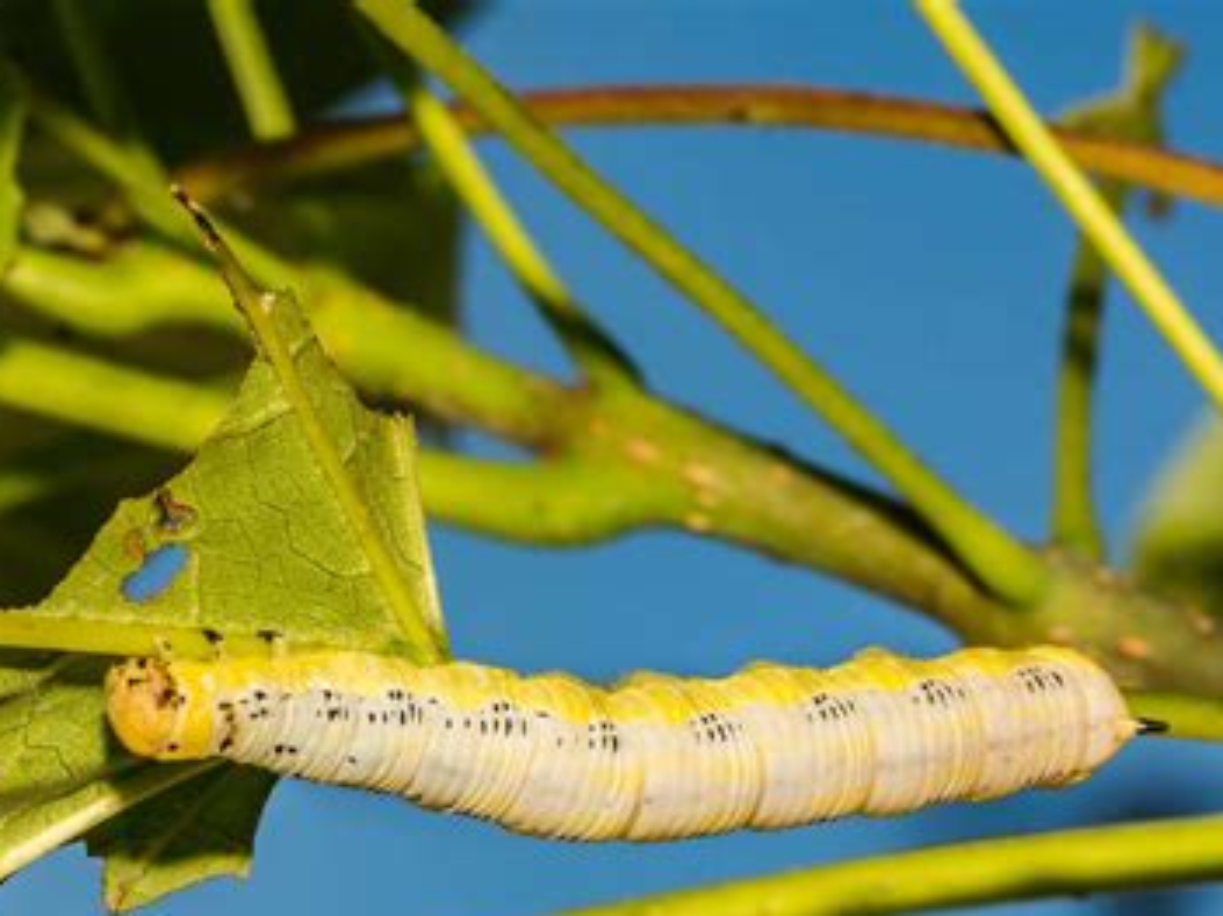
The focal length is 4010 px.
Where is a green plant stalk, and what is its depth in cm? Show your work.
Location: (1088, 290)
Edge pixels: (1060, 541), (1144, 26)
Apparent span = √((1144 - 1060)² + (541 - 26)²) = 522 px
True span ≈ 3.4 cm
Distance = focal length · true span / apparent span = 4010 · 3.4 / 522 = 26.1 cm
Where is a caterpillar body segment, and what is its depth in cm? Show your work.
Location: (639, 733)
Edge pixels: (116, 726), (1127, 740)
Apparent span = √((1127 - 116)² + (740 - 726)²) = 1011 px
True span ≈ 5.0 cm
Distance = focal length · true span / apparent span = 4010 · 5.0 / 1011 = 19.8 cm
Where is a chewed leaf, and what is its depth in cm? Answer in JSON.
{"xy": [228, 579], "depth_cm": 19.7}
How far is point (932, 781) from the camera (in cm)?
20.8
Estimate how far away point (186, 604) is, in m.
0.20
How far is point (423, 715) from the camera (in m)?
0.19
